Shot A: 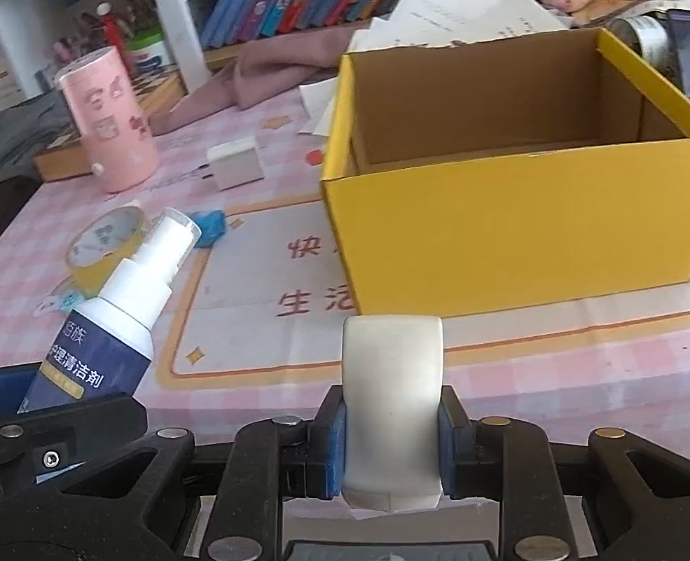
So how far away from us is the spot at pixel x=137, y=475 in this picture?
about 8.1 cm
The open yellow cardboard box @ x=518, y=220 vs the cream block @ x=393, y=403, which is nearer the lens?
the cream block
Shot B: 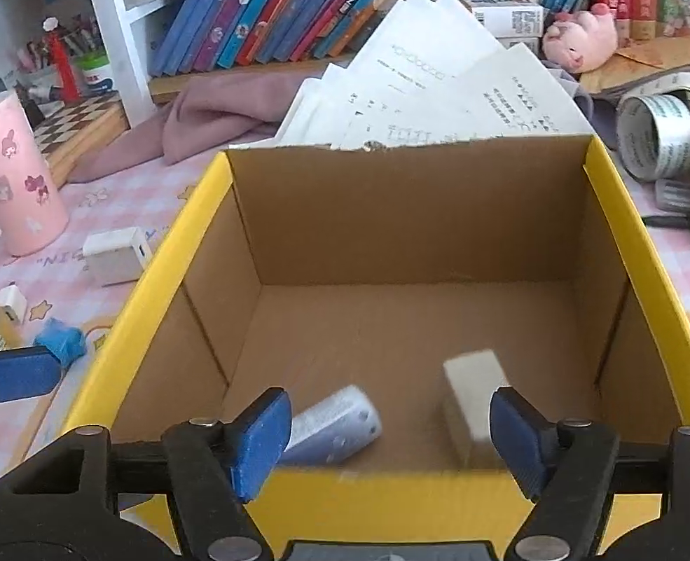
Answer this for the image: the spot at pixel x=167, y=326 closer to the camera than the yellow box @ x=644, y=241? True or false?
false
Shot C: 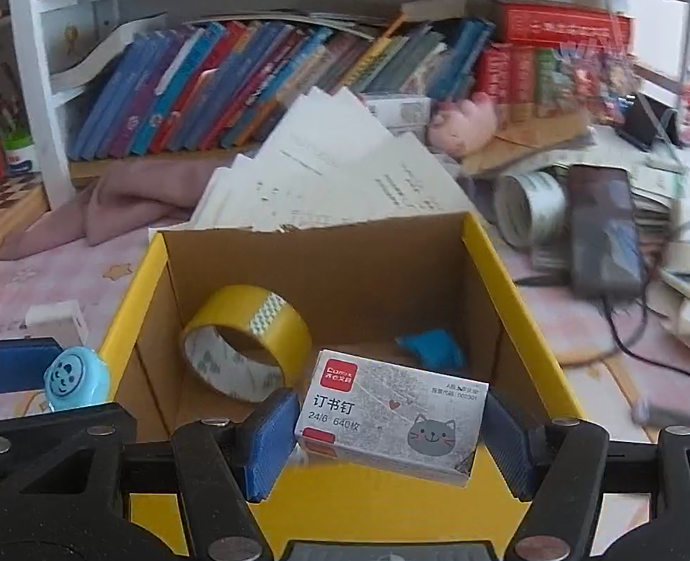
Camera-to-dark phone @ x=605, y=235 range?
about 48.5 cm
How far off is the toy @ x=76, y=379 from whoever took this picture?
about 15.1 cm
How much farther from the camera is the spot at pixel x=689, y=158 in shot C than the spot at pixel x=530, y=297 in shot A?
22.4 cm
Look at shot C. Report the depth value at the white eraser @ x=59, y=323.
about 42.3 cm
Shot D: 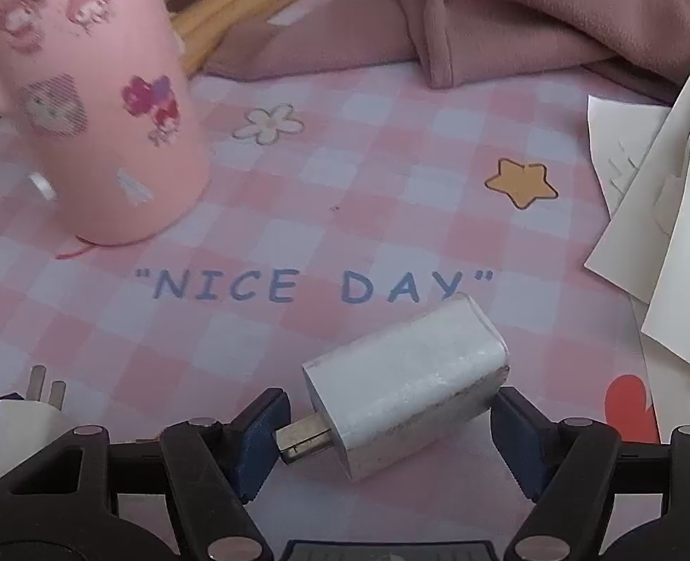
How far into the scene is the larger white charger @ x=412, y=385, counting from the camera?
about 11.4 cm
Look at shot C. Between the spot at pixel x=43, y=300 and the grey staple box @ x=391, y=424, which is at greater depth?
the spot at pixel x=43, y=300
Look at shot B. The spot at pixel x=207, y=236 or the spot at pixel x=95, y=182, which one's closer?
the spot at pixel x=207, y=236
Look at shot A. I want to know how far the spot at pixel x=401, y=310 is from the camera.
about 33.8 cm
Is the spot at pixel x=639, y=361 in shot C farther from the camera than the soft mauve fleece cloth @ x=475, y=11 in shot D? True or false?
true
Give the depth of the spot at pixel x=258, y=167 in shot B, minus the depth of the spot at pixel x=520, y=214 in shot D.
9.9 cm
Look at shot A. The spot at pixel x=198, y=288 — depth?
about 42.4 cm
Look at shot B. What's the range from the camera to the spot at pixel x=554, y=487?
about 7.2 cm
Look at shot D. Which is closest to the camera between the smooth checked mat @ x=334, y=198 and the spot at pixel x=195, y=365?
the spot at pixel x=195, y=365
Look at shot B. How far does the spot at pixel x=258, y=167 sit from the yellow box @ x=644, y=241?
about 23.2 cm
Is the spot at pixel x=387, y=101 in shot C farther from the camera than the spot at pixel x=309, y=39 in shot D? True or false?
true
